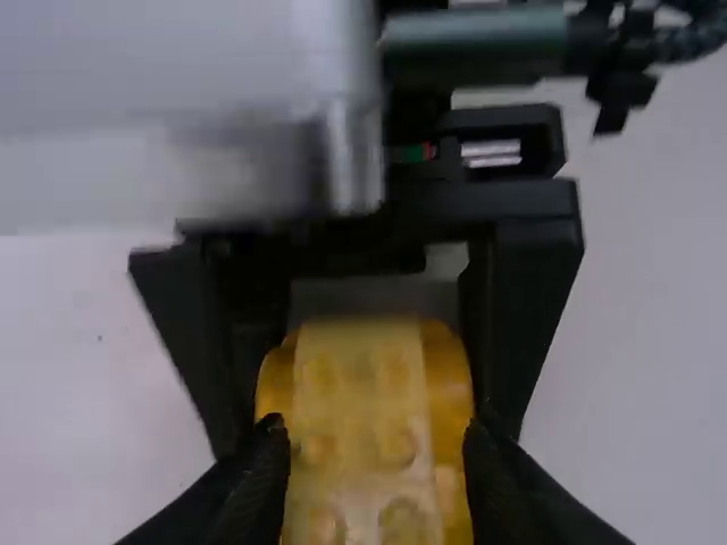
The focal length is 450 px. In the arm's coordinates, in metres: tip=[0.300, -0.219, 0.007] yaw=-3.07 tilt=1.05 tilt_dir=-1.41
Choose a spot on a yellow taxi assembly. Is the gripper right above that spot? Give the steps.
Yellow taxi assembly: pixel (361, 397)
Spot straight below the gripper: (378, 442)
Offset right in the picture ≈ -0.004 m
Offset up in the picture ≈ 0.010 m
Picture right, in the arm's axes = (cos(yaw), sin(yaw)) = (cos(-3.07), sin(-3.07)) = (-0.997, -0.072)
Picture up, in the arm's axes = (-sin(yaw), cos(yaw)) = (0.072, -0.997)
Move = offset right × picture right + offset up × picture up = -0.004 × (-0.997, -0.072) + 0.010 × (0.072, -0.997) = (0.005, -0.010) m
Target = tip + move = (0.300, -0.219) + (0.005, -0.010) = (0.305, -0.229) m
Length of the move = √(0.005² + (-0.010)²) = 0.011 m
Lined up (within 0.02 m)? 0.011 < 0.02, so yes
